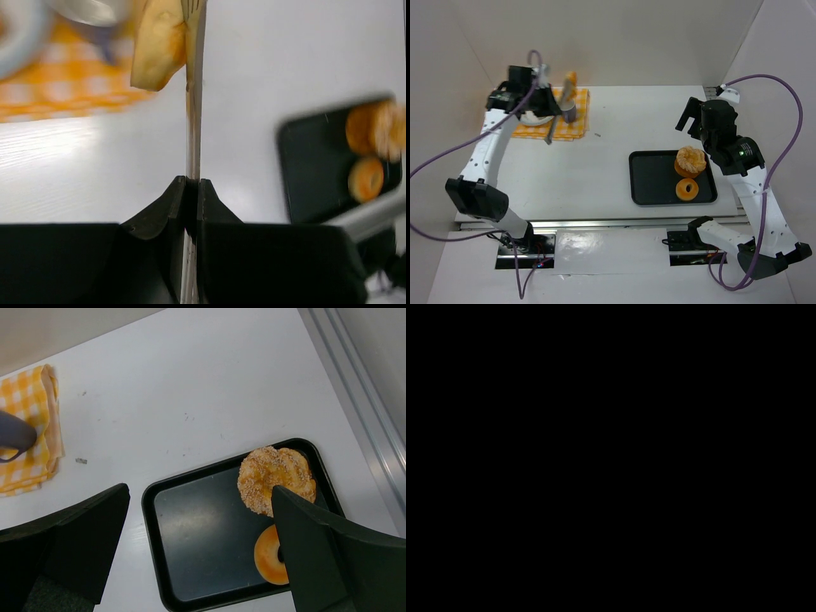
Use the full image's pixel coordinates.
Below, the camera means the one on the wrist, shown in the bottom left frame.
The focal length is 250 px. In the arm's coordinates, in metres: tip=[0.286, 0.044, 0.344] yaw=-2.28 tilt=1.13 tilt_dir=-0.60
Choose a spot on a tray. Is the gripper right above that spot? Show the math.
Tray: at (197, 542)
Spot straight below the gripper: (248, 510)
Gap right in the image ~ -0.096 m
Gap up in the image ~ -0.059 m
Image right, in the arm's axes = (cos(yaw), sin(yaw)) = (cos(-2.28), sin(-2.28)) = (-0.651, -0.759)
Image up, in the arm's axes = (-sin(yaw), cos(yaw)) = (0.759, -0.651)
Move = gap right * image right + gap up * image up = -0.096 * (-0.651, -0.759) + (-0.059) * (0.759, -0.651) = (0.018, 0.111) m
New position = tip + move = (0.286, 0.044) + (0.018, 0.111) = (0.304, 0.155) m
Distance to move = sqrt(0.018**2 + 0.111**2) = 0.112 m
Lined up (within 0.02 m)? 0.112 >= 0.02, so no
